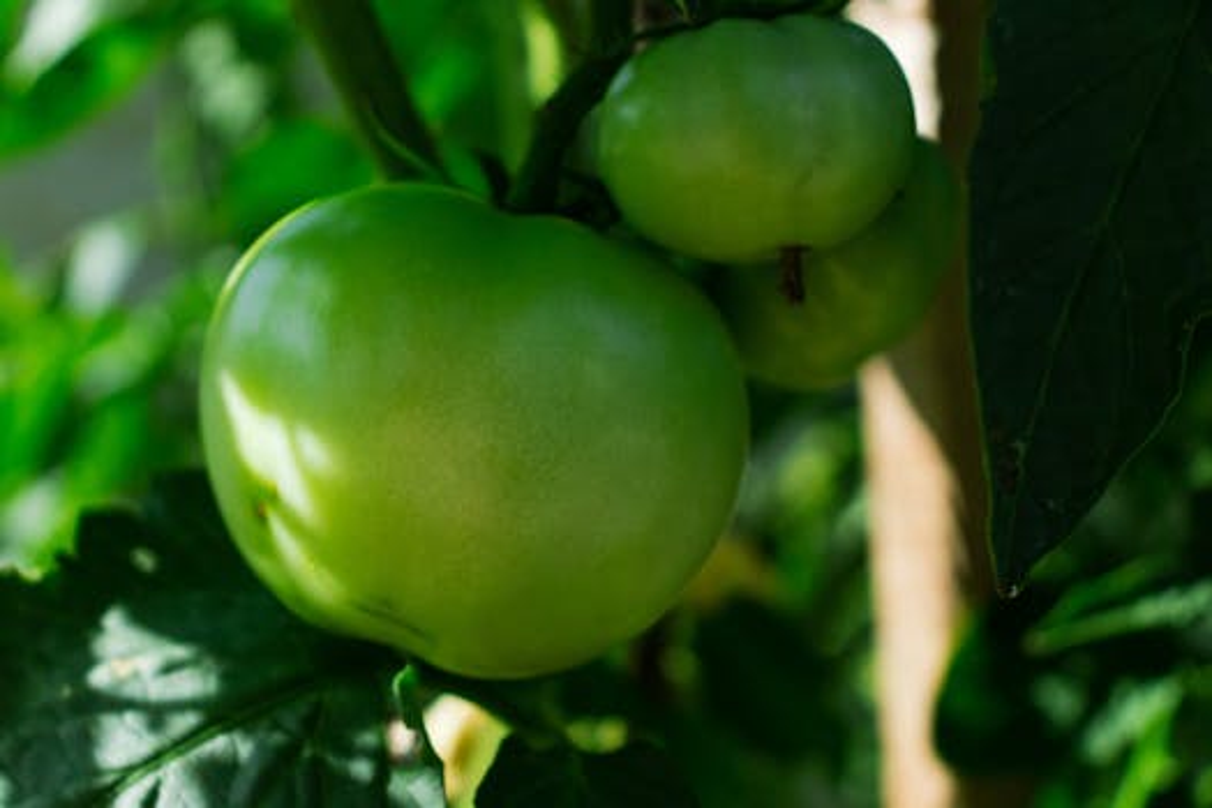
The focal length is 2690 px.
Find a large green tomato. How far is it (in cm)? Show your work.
Pixel: (469, 428)
Endpoints: (206, 345), (728, 511)
Size in pixels = sqrt((728 - 206)^2 + (511 - 345)^2) = 548 px
Real size: about 7.6 cm
Depth = focal length * real size / size in pixels = 2690 * 7.6 / 548 = 37.3 cm
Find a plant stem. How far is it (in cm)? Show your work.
Pixel: (559, 132)
Endpoints: (518, 211), (615, 49)
Size in pixels = sqrt((615 - 518)^2 + (211 - 49)^2) = 189 px
Real size: about 2.8 cm
Depth = focal length * real size / size in pixels = 2690 * 2.8 / 189 = 39.9 cm
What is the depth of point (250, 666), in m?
0.430
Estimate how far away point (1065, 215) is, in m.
0.365
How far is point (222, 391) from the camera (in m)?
0.383
